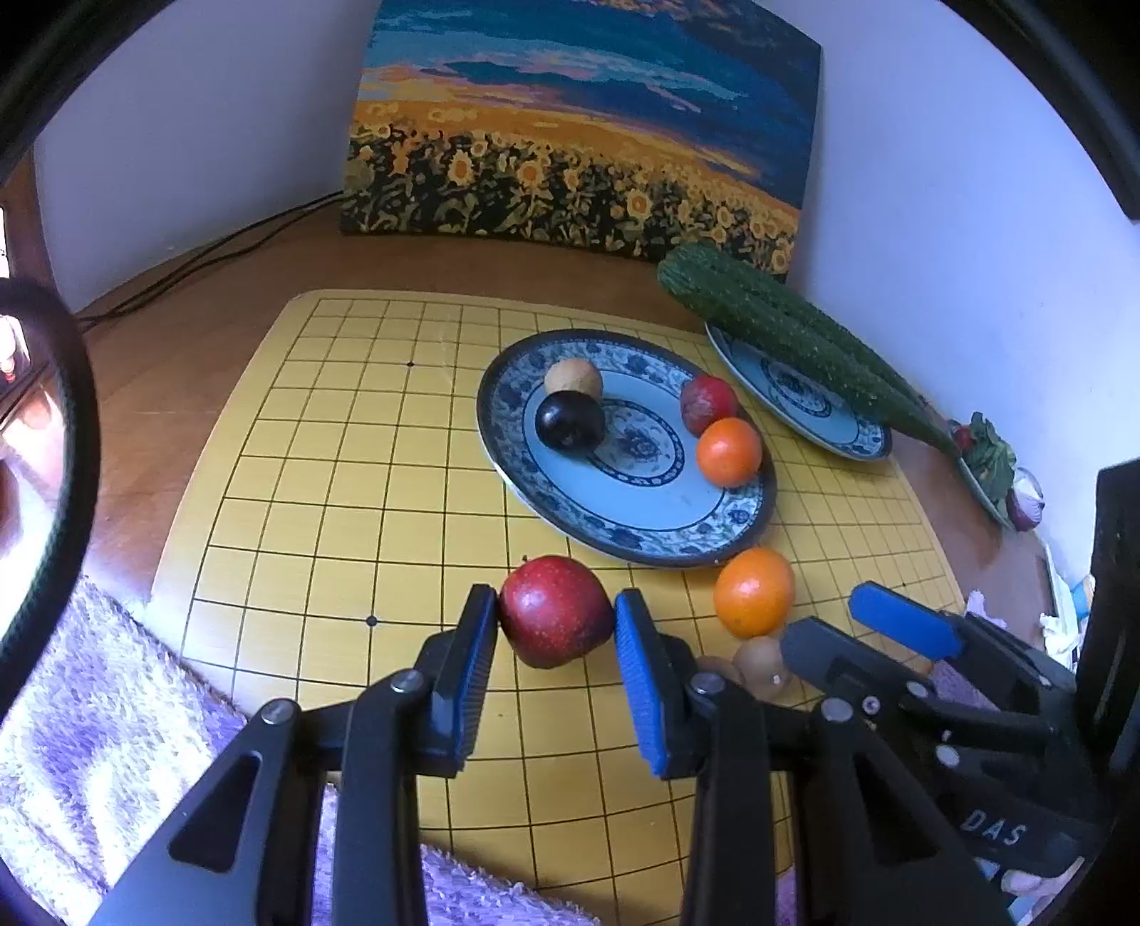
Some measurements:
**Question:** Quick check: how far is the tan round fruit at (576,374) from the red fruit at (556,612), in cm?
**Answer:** Straight line: 11.6 cm.

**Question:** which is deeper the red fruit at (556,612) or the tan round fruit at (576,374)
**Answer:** The tan round fruit.

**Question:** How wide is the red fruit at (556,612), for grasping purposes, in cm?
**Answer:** Best guess: 2.9 cm.

